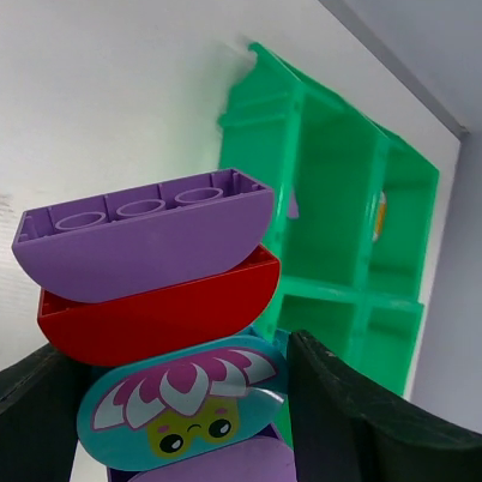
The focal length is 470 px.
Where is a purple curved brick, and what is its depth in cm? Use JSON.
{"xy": [182, 230], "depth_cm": 10.7}
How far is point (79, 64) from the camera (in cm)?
29.0
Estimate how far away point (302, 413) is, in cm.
11.7
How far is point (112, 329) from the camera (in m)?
0.115
